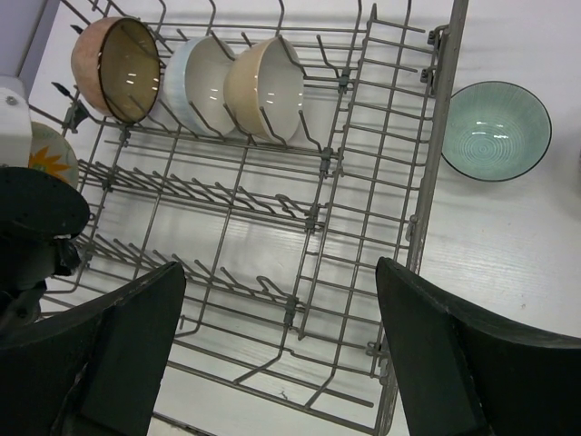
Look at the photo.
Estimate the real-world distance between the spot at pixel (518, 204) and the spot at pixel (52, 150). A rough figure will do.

54 cm

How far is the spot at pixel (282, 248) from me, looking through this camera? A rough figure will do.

45 cm

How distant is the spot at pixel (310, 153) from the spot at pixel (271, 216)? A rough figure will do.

9 cm

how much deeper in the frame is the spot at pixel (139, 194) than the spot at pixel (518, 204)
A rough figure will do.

11 cm

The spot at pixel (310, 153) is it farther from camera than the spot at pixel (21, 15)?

No

